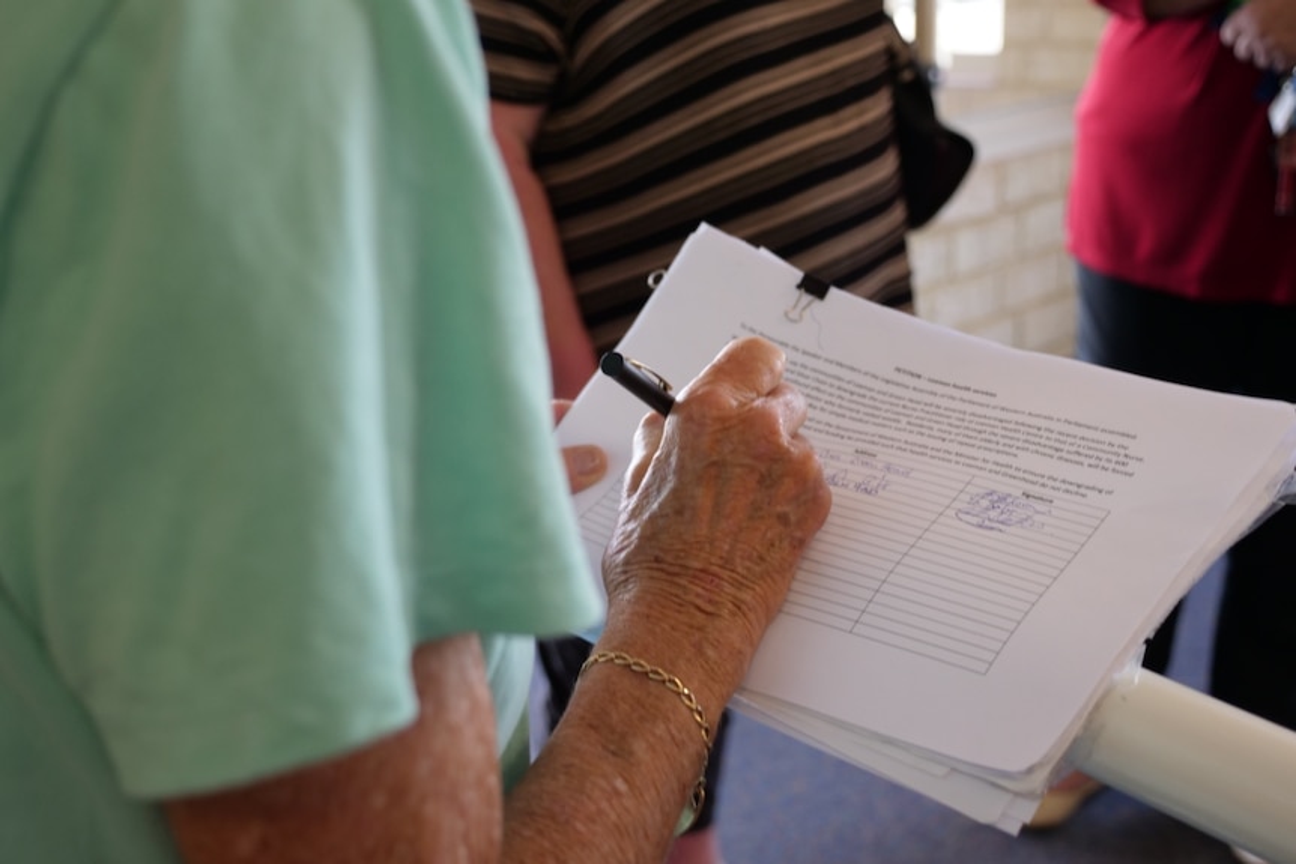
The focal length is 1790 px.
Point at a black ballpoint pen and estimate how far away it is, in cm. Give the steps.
Location: (639, 380)
Edge pixels: (603, 356), (674, 406)
Span in the image = √((674 − 603)² + (406 − 356)²) = 87 px
Real span ≈ 3.4 cm
Distance from the camera = focal length × real span ÷ span in the image = 1790 × 3.4 ÷ 87 = 70.0 cm
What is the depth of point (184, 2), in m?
0.470
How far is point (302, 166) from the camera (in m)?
0.468
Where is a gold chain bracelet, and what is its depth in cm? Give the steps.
Location: (687, 703)
Edge pixels: (620, 651), (705, 798)
Span in the image = √((705 − 620)² + (798 − 651)²) = 170 px
Real span ≈ 6.0 cm
Distance from the camera = focal length × real span ÷ span in the image = 1790 × 6.0 ÷ 170 = 63.2 cm
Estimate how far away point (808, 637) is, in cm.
65.7
